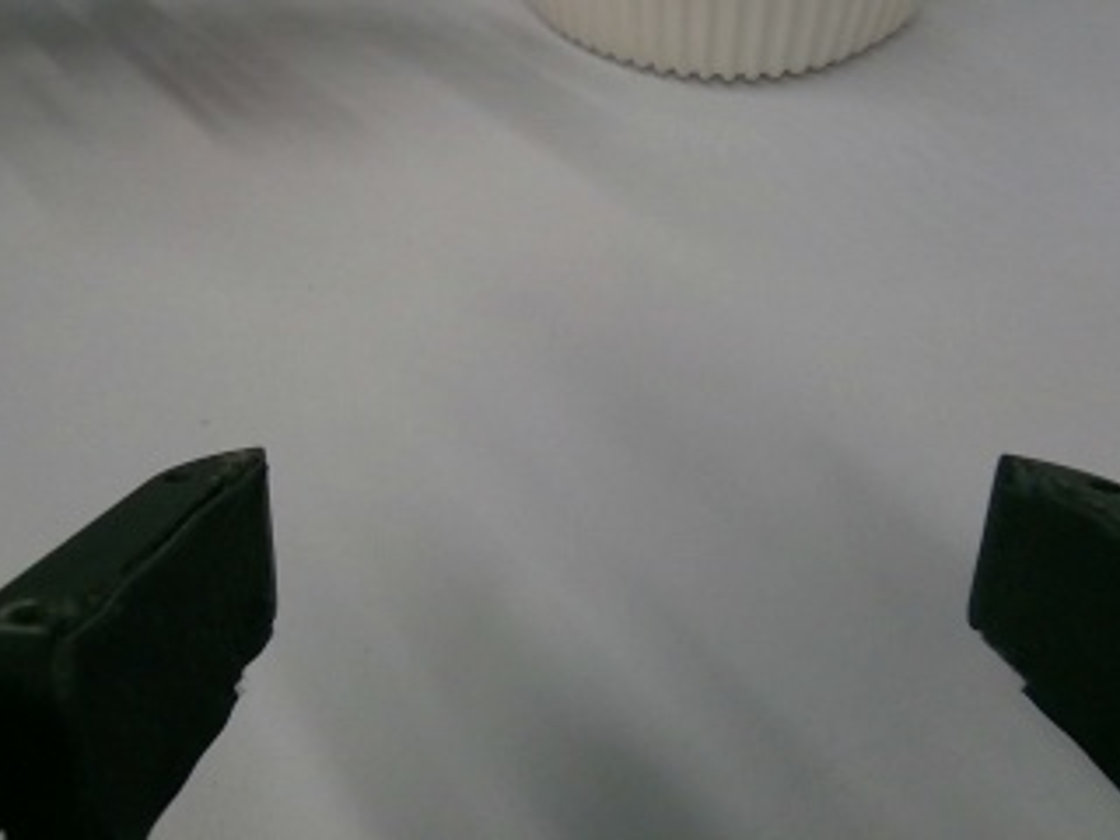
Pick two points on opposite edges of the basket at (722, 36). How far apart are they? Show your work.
True size ≈ 10.0 cm
Edge pixels: (568, 40), (883, 40)
Size in the image = 883 − 568 = 315 px
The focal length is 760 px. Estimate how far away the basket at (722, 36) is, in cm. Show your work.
Distance = focal length × true size / size in the image = 760 × 10.0 / 315 = 24.1 cm
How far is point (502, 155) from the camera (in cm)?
23.3
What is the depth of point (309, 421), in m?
0.18
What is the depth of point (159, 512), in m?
0.07
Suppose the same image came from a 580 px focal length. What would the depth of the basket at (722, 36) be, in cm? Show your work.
Distance = focal length × true size / size in the image = 580 × 10.0 / 315 = 18.4 cm
